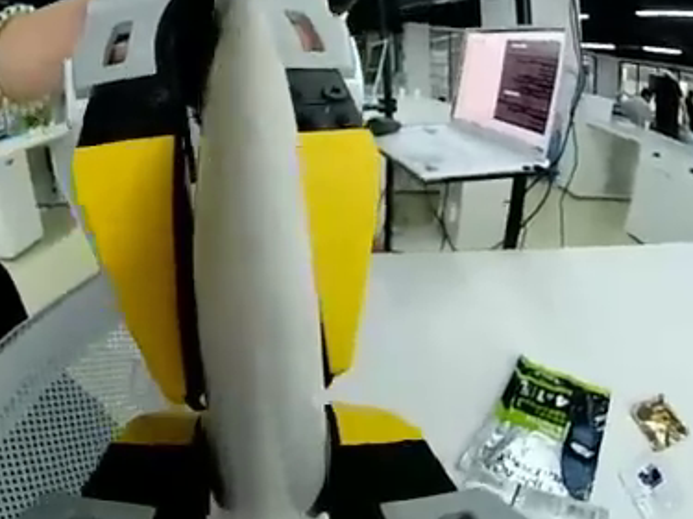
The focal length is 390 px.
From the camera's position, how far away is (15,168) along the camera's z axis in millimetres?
2072

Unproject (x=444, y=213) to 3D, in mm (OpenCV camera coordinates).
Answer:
(595, -268, 2301)

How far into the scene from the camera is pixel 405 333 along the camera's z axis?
1.422 feet

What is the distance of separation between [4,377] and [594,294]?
2.115 feet

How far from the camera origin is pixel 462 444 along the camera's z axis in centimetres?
29.2

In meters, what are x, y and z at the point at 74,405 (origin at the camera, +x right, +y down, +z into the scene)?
(-0.148, 0.087, 0.172)

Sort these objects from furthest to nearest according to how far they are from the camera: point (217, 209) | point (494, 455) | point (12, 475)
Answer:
1. point (494, 455)
2. point (12, 475)
3. point (217, 209)

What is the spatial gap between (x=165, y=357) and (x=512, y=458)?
0.993ft

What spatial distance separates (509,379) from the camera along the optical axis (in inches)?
13.91

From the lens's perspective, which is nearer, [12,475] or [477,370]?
[12,475]

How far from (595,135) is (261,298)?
12.800 ft

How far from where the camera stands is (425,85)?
4910 mm

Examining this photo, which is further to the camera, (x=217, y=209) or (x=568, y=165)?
(x=568, y=165)

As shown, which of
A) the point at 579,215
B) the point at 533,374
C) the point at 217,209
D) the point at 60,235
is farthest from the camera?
the point at 579,215

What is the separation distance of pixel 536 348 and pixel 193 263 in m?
0.428

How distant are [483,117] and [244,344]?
83.4 cm

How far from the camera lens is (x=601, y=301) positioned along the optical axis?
47.6cm

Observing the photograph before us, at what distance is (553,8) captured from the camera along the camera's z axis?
3428mm

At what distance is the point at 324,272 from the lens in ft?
0.237

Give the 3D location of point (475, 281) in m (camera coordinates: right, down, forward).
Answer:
(0.185, 0.032, 0.536)

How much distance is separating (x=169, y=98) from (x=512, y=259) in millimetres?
608

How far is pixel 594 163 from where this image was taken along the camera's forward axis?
3074 mm

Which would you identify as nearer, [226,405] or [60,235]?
[226,405]
